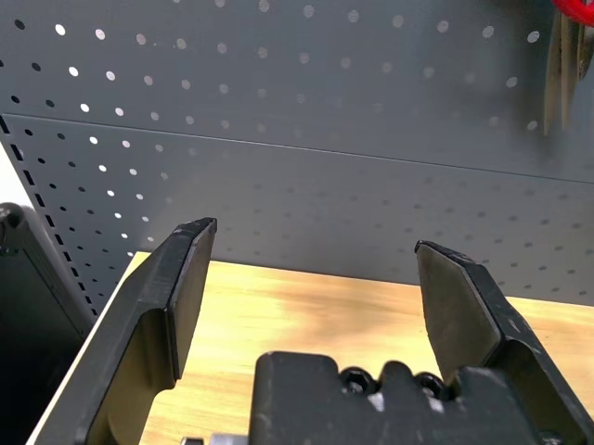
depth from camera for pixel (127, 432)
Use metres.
Somewhere near 0.069m.
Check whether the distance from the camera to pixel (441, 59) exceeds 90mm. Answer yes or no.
yes
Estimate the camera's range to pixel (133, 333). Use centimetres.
About 7.0cm from the camera.
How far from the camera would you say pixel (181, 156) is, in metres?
Close to 0.262m.
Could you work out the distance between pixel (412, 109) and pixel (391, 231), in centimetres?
Roughly 10.1cm.
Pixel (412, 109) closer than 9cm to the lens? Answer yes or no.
no
